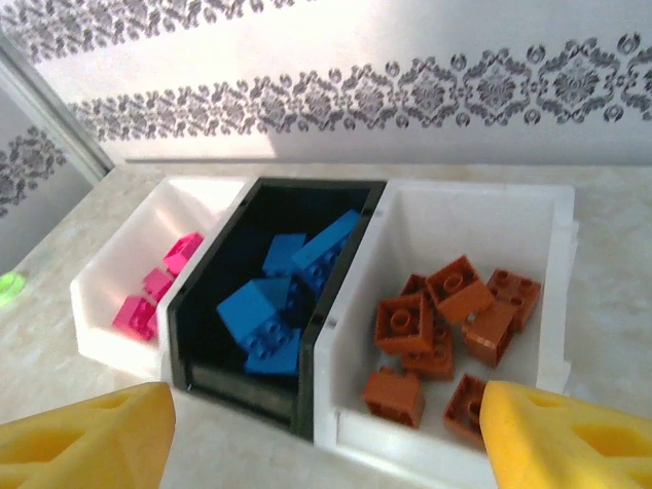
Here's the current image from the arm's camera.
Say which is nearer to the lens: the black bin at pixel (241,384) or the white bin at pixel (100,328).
the black bin

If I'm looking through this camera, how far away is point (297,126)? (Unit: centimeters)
approximately 47.4 cm

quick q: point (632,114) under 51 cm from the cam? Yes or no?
yes

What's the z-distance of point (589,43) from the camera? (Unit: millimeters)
approximately 297 mm

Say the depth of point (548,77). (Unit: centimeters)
approximately 32.5 cm

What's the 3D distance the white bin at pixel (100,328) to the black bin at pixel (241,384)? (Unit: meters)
approximately 0.170 m

